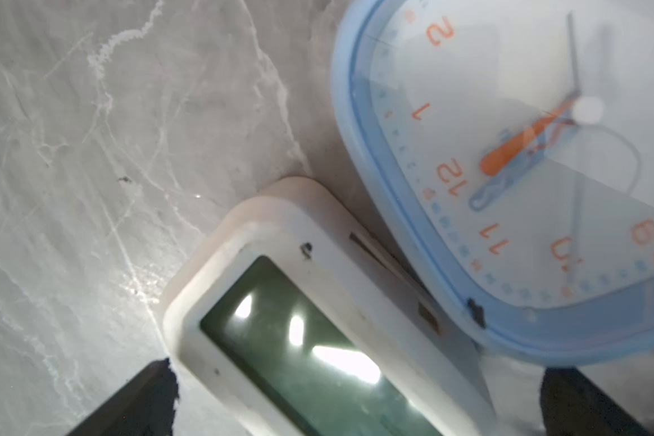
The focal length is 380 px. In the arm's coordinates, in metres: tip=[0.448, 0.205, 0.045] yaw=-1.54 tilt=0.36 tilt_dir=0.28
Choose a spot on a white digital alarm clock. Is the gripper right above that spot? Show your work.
White digital alarm clock: pixel (326, 358)
Going straight down, the gripper lands at: (361, 383)
Offset right in the image ≈ -0.009 m
Offset up in the image ≈ 0.006 m
Image right, in the arm's axes = (cos(yaw), sin(yaw)) = (cos(-1.54), sin(-1.54)) = (0.031, -1.000)
Image up, in the arm's axes = (-sin(yaw), cos(yaw)) = (1.000, 0.031)
Move = offset right * image right + offset up * image up = -0.009 * (0.031, -1.000) + 0.006 * (1.000, 0.031) = (0.006, 0.009) m
Goal = tip + move = (0.448, 0.205) + (0.006, 0.009) = (0.454, 0.214) m
Length of the move = sqrt(0.006^2 + 0.009^2) = 0.011 m
Lined up (within 0.02 m)? 0.011 < 0.02, so yes
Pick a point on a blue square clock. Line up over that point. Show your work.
Blue square clock: pixel (618, 100)
Going straight down, the gripper lands at: (361, 383)
Offset right in the image ≈ 0.052 m
Offset up in the image ≈ 0.065 m
Image right, in the arm's axes = (cos(yaw), sin(yaw)) = (cos(-1.54), sin(-1.54)) = (0.031, -1.000)
Image up, in the arm's axes = (-sin(yaw), cos(yaw)) = (1.000, 0.031)
Move = offset right * image right + offset up * image up = 0.052 * (0.031, -1.000) + 0.065 * (1.000, 0.031) = (0.067, -0.050) m
Goal = tip + move = (0.448, 0.205) + (0.067, -0.050) = (0.515, 0.155) m
Length of the move = sqrt(0.067^2 + (-0.050)^2) = 0.084 m
Already lined up (within 0.02 m)? 0.084 >= 0.02, so no
